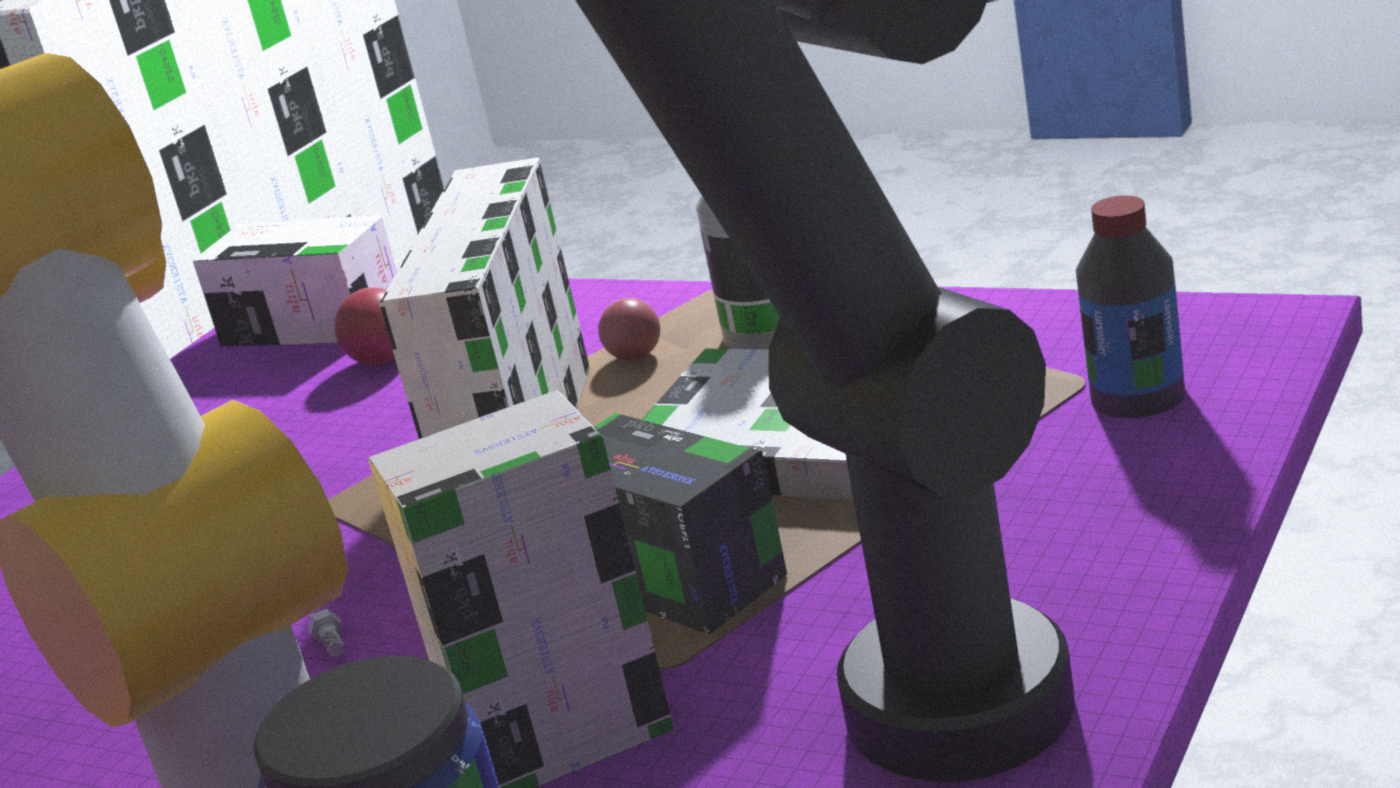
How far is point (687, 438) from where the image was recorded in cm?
104.0

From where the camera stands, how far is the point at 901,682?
878mm

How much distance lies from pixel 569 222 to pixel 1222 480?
9.236ft

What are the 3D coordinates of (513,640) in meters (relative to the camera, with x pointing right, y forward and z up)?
(-0.085, 0.889, -0.113)

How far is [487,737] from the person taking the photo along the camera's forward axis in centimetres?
90.1

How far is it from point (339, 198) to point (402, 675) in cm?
196.5

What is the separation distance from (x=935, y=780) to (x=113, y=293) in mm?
413

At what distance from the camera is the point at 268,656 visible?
834 mm

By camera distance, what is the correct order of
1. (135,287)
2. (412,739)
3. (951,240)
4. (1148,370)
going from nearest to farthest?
1. (412,739)
2. (135,287)
3. (1148,370)
4. (951,240)

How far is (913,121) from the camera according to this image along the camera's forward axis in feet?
12.68

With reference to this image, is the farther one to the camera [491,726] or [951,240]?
[951,240]

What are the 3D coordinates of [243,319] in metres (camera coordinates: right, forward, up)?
(-0.349, 1.488, 0.057)

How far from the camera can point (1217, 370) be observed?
1162mm

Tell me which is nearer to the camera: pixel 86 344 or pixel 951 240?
pixel 86 344

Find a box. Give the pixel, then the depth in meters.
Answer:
(527, 586), 0.882 meters

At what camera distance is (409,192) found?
2.78 m

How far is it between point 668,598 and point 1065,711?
9.17 inches

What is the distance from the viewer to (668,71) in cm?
70.1
